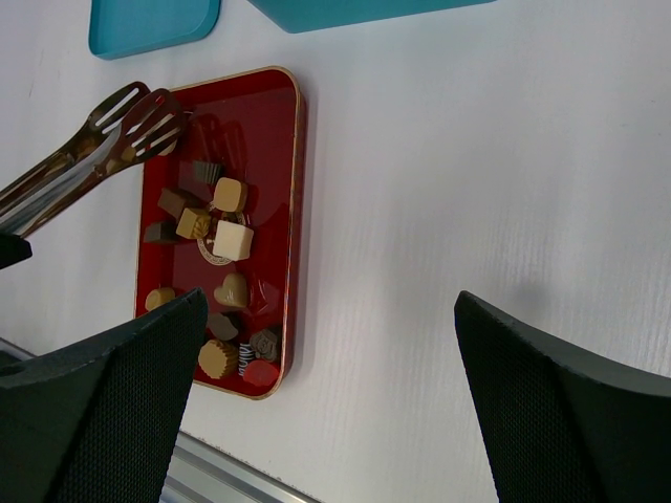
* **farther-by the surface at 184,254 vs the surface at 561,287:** 14.5 cm
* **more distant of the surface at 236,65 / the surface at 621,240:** the surface at 236,65
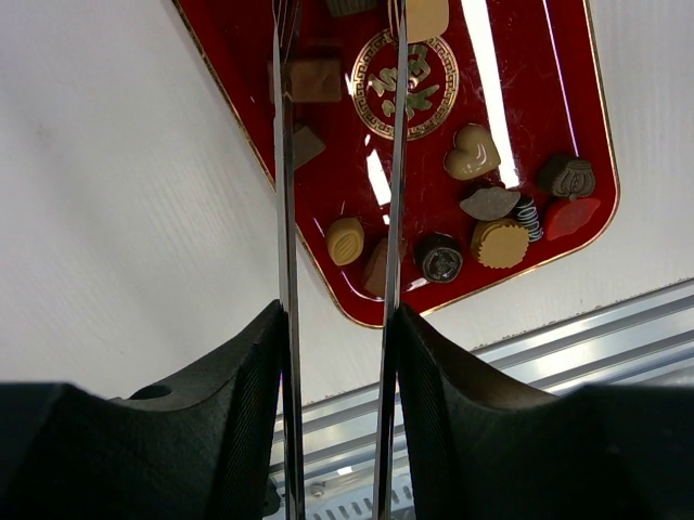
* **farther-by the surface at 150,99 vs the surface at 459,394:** 13.9 cm
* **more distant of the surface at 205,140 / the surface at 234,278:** the surface at 234,278
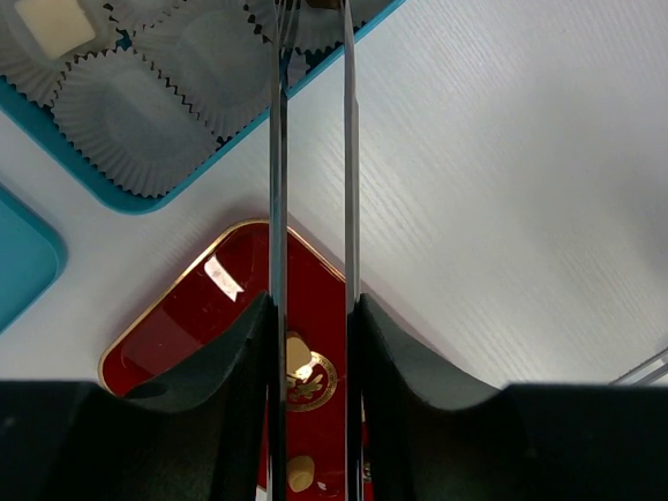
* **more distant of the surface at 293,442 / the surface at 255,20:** the surface at 293,442
